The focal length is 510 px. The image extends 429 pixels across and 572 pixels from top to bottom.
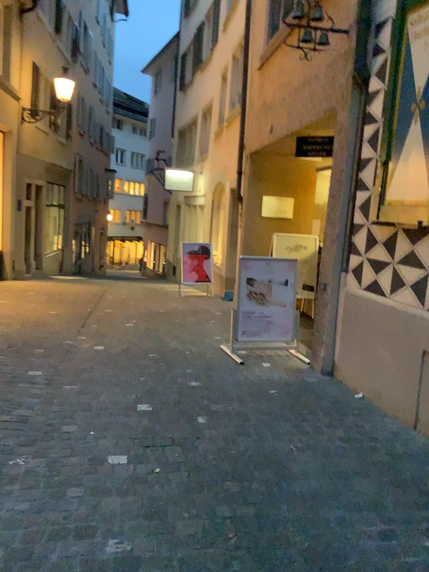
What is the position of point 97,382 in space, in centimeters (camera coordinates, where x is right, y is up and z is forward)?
(-93, -77, 408)

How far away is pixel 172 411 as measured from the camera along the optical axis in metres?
3.56

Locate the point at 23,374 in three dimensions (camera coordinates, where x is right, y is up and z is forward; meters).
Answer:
(-1.54, -0.72, 4.10)

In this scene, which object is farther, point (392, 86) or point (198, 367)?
point (198, 367)

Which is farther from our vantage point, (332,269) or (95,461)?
(332,269)

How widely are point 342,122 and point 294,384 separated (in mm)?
2300

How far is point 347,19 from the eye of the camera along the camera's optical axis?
4466 mm

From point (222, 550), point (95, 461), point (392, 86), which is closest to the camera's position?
point (222, 550)

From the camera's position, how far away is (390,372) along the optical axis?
3730 mm

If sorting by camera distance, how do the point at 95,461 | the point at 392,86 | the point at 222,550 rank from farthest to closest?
the point at 392,86, the point at 95,461, the point at 222,550

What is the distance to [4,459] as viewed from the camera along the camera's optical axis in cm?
272

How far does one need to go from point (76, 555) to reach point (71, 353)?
300 centimetres

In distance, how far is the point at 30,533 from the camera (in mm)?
2111

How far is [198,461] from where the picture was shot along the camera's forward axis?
2798mm

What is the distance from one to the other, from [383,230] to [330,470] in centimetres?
192

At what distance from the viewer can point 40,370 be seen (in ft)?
14.0

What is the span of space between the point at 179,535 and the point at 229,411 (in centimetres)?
153

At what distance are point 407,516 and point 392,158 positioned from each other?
8.07 ft

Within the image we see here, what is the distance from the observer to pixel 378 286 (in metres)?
3.94

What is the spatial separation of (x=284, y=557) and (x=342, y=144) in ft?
11.2

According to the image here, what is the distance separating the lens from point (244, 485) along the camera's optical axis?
8.43 ft

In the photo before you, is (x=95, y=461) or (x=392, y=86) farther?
(x=392, y=86)

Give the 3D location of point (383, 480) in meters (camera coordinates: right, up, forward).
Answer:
(0.89, -1.03, 2.72)
